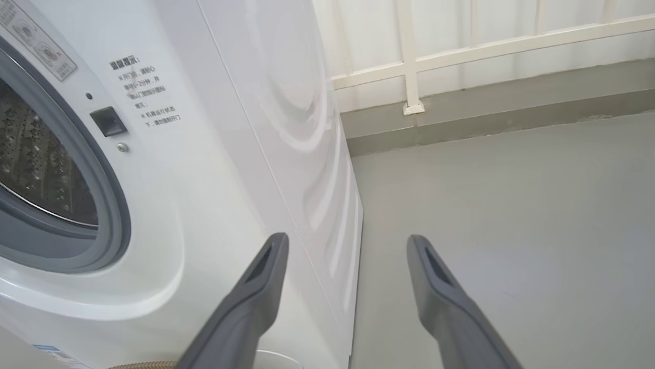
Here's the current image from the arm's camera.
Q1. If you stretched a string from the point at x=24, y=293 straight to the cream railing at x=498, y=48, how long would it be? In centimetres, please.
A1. The distance is about 116 centimetres.

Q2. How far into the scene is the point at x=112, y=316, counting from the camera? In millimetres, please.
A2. It's roughly 401 millimetres from the lens.

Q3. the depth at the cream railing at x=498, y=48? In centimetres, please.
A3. The depth is 86 centimetres.

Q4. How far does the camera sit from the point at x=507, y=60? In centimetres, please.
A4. Close to 98 centimetres.

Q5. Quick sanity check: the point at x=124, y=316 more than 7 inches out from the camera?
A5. Yes

